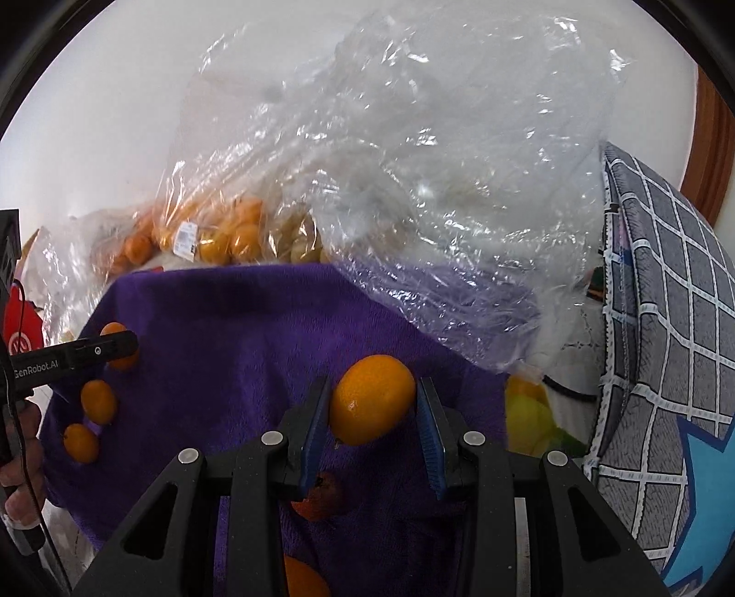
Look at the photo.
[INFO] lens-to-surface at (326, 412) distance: 103 millimeters
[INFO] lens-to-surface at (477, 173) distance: 132 millimeters
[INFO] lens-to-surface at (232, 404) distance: 144 millimeters
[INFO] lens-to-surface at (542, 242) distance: 121 millimeters
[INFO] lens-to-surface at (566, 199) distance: 106 millimeters
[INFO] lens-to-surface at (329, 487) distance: 100 millimeters
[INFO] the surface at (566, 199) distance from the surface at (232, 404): 211 millimeters
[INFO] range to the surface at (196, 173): 240 millimeters
